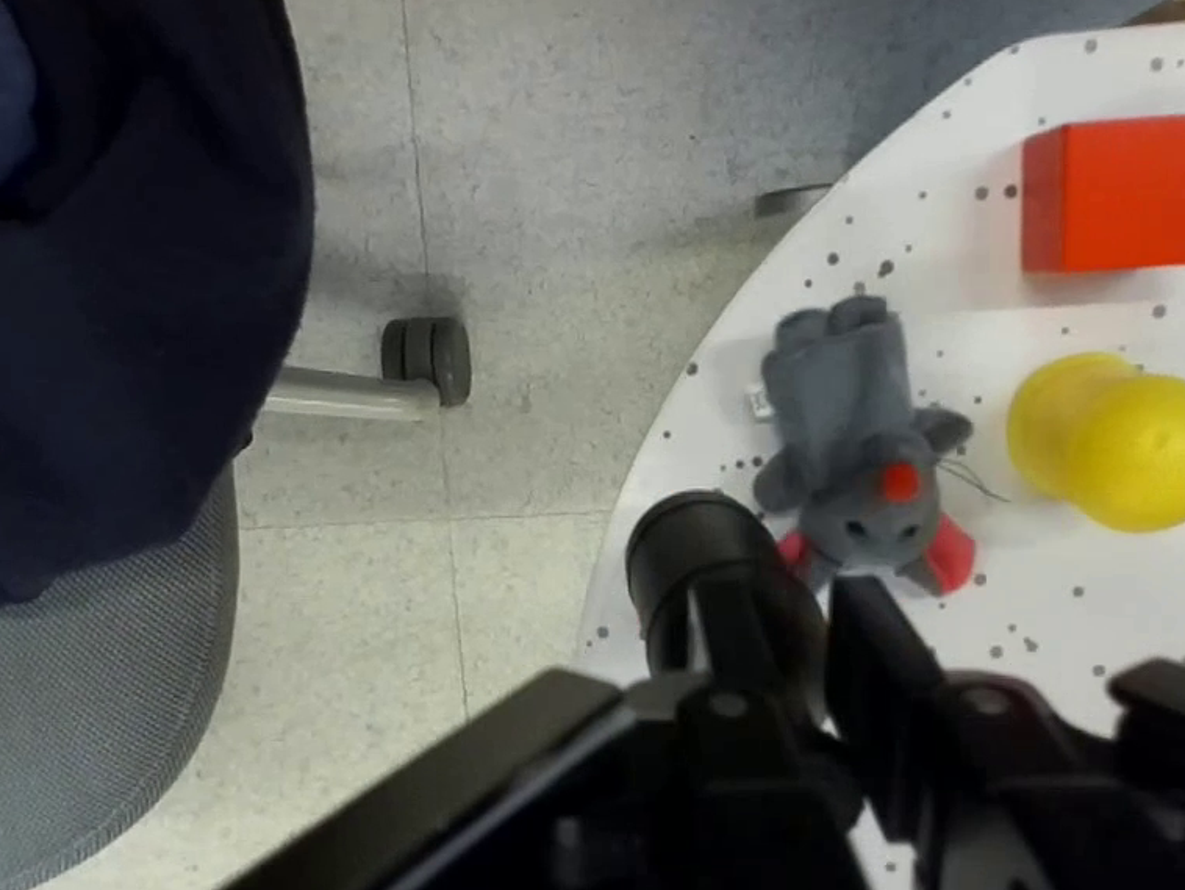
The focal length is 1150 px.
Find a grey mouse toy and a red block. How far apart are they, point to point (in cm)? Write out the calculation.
Grey mouse toy: pixel (854, 418), depth: about 24.6 cm
Red block: pixel (1121, 193), depth: about 22.7 cm
Gap in the image plane: about 6.5 cm
Depth gap = 24.6 - 22.7 = 1.9 cm
Total distance = sqrt(gap in the image plane^2 + depth gap^2) = sqrt(6.5^2 + 1.9^2) = 6.8 cm
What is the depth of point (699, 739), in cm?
12.1
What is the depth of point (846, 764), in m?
0.147
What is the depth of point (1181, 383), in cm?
22.2
